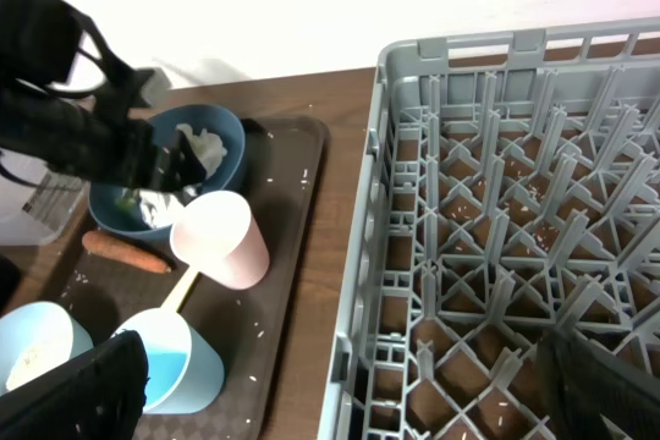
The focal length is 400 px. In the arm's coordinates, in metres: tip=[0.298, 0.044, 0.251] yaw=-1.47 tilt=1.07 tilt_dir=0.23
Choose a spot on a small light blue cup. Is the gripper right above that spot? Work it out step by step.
Small light blue cup: at (194, 366)
Where the gripper would land: below the picture
Gap right in the picture ≈ -0.150 m
Gap up in the picture ≈ 0.055 m
Picture right, in the arm's axes = (cos(yaw), sin(yaw)) = (cos(-1.47), sin(-1.47)) = (0.101, -0.995)
Picture up, in the arm's axes = (-sin(yaw), cos(yaw)) = (0.995, 0.101)
Move = gap right × picture right + gap up × picture up = -0.150 × (0.101, -0.995) + 0.055 × (0.995, 0.101) = (0.040, 0.155) m
Goal = tip + move = (0.298, 0.044) + (0.040, 0.155) = (0.338, 0.199) m
Length of the move = √(0.040² + 0.155²) = 0.160 m
Lined up (within 0.02 m)? 0.160 ≥ 0.02, so no
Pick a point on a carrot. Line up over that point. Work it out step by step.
Carrot: at (102, 245)
Where the gripper would land: below the picture
Gap right in the picture ≈ -0.326 m
Gap up in the picture ≈ 0.211 m
Picture right, in the arm's axes = (cos(yaw), sin(yaw)) = (cos(-1.47), sin(-1.47)) = (0.101, -0.995)
Picture up, in the arm's axes = (-sin(yaw), cos(yaw)) = (0.995, 0.101)
Move = gap right × picture right + gap up × picture up = -0.326 × (0.101, -0.995) + 0.211 × (0.995, 0.101) = (0.177, 0.346) m
Goal = tip + move = (0.298, 0.044) + (0.177, 0.346) = (0.475, 0.390) m
Length of the move = √(0.177² + 0.346²) = 0.389 m
Lined up before moving (within 0.02 m)? 0.389 ≥ 0.02, so no
